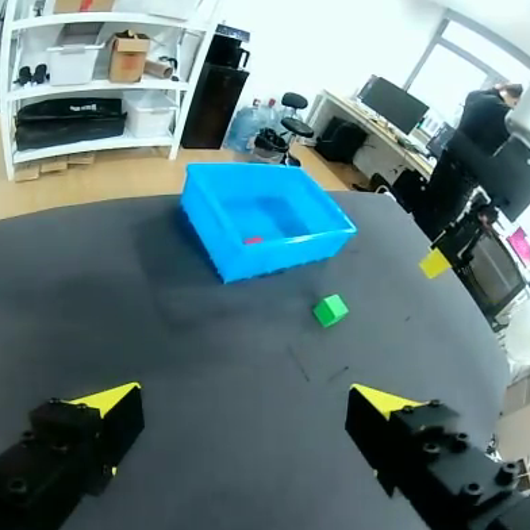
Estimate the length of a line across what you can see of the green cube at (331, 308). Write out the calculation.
Physical size ≈ 4.4 cm
Edges: (315, 318), (343, 302)
Apparent size = √((343 − 315)² + (318 − 302)²) = 32 px
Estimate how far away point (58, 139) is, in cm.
122.2
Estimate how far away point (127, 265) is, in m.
0.321
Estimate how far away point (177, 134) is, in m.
1.648
